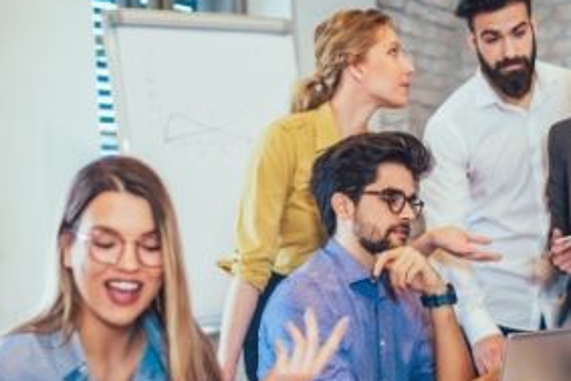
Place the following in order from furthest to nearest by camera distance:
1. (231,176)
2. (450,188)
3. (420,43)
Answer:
(420,43)
(231,176)
(450,188)

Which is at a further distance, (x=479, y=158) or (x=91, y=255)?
(x=479, y=158)

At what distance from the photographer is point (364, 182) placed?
8.43 feet

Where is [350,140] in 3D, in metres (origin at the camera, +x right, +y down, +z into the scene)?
(0.13, -0.10, 2.63)

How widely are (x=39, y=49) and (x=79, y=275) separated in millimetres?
1996

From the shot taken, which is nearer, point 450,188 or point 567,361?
point 567,361

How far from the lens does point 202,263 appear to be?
161 inches

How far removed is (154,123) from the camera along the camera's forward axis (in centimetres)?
397

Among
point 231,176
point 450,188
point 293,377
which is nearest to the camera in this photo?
point 293,377

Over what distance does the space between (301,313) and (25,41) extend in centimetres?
172

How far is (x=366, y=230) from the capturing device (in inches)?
101

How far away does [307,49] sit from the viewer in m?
4.98

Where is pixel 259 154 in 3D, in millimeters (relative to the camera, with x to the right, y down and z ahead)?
(-65, -89, 3165)

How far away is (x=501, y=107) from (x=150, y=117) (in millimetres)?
1170

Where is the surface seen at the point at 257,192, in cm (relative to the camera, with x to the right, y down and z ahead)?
(-7, 1, 315)

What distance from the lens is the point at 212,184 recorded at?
4124mm

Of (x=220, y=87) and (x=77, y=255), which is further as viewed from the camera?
(x=220, y=87)

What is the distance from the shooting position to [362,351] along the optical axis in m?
2.49

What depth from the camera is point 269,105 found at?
4.35 metres

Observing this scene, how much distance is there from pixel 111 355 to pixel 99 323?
0.06 m

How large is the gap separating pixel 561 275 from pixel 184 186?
1356 mm

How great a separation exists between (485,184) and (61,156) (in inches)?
52.3

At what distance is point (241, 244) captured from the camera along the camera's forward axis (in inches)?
127
